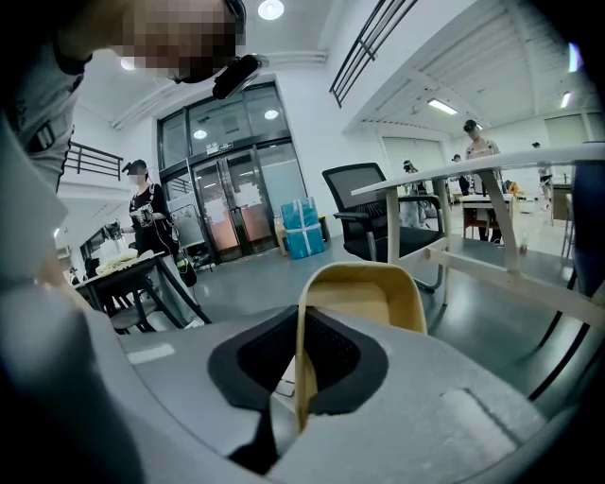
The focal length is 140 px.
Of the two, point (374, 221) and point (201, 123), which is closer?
point (374, 221)

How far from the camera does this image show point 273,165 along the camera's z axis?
3.115 meters

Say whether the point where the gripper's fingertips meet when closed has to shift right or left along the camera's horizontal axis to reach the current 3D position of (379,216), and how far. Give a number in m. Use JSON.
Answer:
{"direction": "right", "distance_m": 0.551}

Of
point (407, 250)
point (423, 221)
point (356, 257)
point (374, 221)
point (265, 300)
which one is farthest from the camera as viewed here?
point (423, 221)

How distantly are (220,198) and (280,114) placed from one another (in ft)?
8.428

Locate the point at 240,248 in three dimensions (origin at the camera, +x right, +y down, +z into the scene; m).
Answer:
(-1.448, 0.269, 3.272)

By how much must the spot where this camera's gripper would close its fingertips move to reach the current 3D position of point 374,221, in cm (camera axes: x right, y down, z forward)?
(52.3, -16.0, 83.6)

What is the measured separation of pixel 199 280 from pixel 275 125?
3.866m

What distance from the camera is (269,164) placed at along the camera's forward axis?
309.9 centimetres

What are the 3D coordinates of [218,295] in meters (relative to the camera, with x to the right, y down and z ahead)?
(-1.094, 0.779, 1.680)

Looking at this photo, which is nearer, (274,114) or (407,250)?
(407,250)

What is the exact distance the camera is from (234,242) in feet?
10.610

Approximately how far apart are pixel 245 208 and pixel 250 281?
187.2cm

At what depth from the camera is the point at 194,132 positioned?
8.786ft

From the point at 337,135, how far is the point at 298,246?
275.8 cm

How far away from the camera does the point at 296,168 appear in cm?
319.7

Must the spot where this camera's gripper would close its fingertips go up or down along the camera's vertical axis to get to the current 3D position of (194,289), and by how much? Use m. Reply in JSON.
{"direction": "down", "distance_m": 0.823}

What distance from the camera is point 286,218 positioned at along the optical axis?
2.099 meters

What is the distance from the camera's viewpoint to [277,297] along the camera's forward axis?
138.4 cm

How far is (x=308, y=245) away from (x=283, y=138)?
261.8cm

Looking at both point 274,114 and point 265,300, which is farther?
point 274,114

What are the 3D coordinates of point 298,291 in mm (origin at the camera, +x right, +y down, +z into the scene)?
(-31, 553, 1394)

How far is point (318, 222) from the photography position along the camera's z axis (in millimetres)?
2173

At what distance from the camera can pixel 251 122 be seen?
2.886 m

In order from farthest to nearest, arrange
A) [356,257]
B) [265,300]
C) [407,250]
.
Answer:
[356,257] > [265,300] > [407,250]

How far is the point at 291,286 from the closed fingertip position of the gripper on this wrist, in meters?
1.504

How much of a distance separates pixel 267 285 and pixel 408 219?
10.827ft
